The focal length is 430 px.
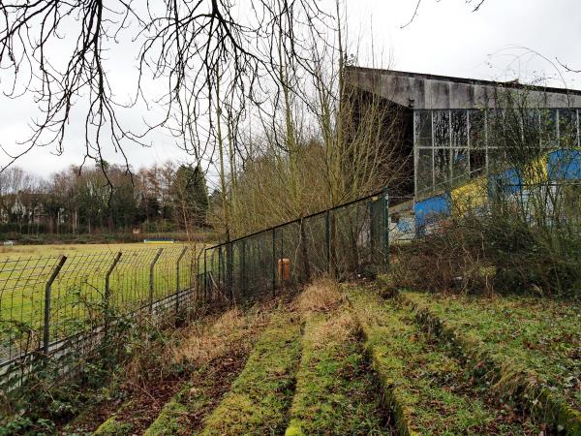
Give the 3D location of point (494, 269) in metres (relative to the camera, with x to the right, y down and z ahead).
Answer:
(3.11, 0.79, 6.55)

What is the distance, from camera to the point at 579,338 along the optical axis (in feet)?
11.6

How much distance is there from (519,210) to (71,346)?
6371 mm

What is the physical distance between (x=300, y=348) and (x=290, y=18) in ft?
12.1

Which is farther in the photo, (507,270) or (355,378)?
(507,270)

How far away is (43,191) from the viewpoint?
4684cm

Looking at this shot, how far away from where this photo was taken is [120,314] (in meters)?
6.41

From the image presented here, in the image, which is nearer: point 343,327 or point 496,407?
point 496,407

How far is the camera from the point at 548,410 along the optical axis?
2.47m

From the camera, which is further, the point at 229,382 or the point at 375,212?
the point at 375,212

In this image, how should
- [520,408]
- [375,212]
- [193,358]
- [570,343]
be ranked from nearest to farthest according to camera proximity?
[520,408] < [570,343] < [193,358] < [375,212]

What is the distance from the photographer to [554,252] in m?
5.61

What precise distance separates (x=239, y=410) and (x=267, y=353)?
63.4 inches

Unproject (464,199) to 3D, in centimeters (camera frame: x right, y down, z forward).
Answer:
(277, -30, 685)

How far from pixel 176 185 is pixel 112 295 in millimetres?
4207

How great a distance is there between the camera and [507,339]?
3.66 m

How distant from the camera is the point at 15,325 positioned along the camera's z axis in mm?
4926

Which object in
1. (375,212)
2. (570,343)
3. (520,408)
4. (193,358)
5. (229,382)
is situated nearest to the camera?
(520,408)

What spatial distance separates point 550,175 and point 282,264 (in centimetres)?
599

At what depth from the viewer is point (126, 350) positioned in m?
5.98

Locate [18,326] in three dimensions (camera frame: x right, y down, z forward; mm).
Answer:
(-3108, 1236, 4914)

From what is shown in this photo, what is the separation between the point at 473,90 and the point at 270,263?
1022cm

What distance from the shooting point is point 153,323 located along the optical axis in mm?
7215
